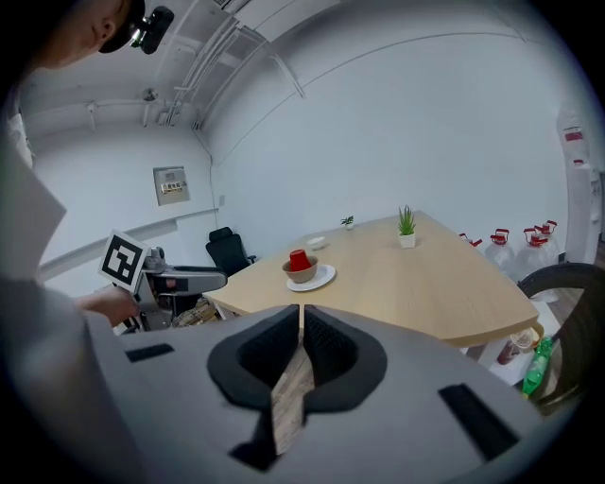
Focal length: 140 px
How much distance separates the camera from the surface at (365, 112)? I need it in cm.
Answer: It's 85.4cm away.
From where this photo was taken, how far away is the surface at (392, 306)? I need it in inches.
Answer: Approximately 8.5in.
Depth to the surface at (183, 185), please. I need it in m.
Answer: Maybe 1.677m.
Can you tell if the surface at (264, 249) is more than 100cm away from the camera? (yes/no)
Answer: Yes.
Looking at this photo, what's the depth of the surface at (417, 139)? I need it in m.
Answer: The camera is 0.735m from the surface at (417, 139).
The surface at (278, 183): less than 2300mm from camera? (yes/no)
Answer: Yes.
